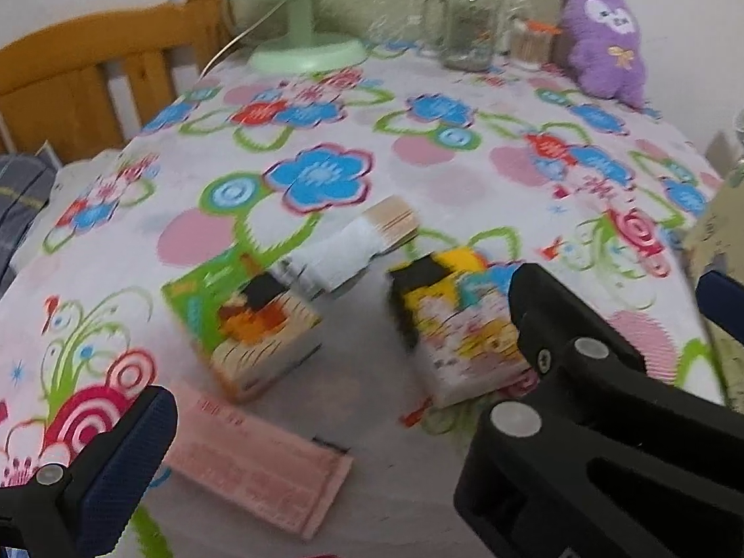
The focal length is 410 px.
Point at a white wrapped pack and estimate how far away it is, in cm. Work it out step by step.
Position in the image: (351, 246)
Edges: (337, 232), (361, 274)
Apparent span = √((361 − 337)² + (274 − 232)²) = 48 px
Real span ≈ 2.7 cm
Depth = focal length × real span / apparent span = 410 × 2.7 / 48 = 23.1 cm
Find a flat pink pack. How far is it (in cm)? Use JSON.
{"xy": [259, 466], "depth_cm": 14.8}
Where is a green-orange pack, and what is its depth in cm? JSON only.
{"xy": [243, 335], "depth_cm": 17.4}
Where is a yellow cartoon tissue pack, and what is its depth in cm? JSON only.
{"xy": [463, 335], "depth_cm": 17.2}
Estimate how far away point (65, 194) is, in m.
0.473
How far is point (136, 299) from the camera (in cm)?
22.1
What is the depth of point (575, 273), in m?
0.226
